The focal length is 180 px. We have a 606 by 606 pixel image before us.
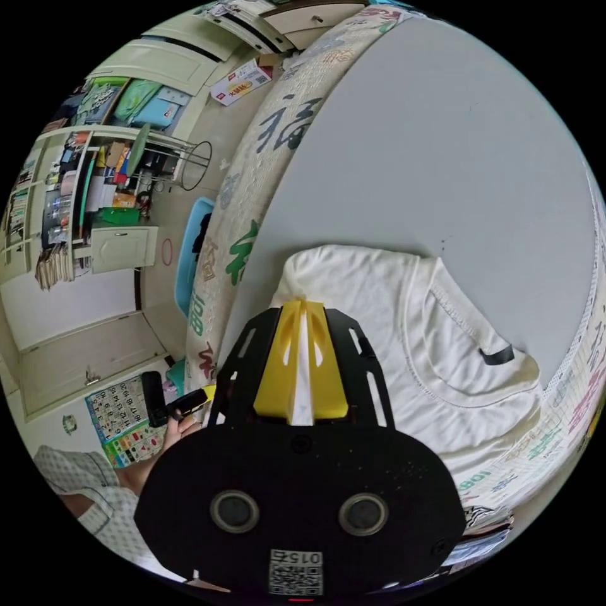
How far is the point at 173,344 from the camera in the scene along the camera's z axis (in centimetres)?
160.0

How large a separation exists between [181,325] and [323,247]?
171.9cm

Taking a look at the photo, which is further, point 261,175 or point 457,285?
point 261,175

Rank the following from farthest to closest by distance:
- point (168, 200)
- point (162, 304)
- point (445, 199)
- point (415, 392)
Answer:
point (162, 304) > point (168, 200) > point (415, 392) > point (445, 199)

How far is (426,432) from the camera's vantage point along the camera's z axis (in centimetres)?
15.4

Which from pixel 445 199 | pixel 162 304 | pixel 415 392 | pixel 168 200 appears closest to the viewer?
pixel 445 199

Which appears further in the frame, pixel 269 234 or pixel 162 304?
pixel 162 304

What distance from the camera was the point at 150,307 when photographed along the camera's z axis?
173.7 cm

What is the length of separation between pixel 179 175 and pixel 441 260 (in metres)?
1.80

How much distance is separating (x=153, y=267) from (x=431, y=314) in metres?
2.26

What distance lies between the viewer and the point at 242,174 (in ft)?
0.70

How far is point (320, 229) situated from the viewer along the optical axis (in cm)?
16.7

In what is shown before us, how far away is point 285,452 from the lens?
43 mm

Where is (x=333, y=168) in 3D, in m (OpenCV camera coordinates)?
(0.028, -0.143, 0.147)

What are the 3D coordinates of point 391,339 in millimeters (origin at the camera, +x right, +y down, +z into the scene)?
(81, 28, 156)

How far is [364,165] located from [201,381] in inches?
19.01

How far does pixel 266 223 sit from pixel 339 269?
0.343 ft

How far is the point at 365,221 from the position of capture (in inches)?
5.87

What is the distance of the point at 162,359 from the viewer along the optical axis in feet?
5.24

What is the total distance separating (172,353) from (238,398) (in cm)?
228.0

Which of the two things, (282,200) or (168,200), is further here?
(168,200)

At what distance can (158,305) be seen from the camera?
1.59m

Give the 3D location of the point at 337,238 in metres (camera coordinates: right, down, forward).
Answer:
(0.030, -0.068, 0.163)
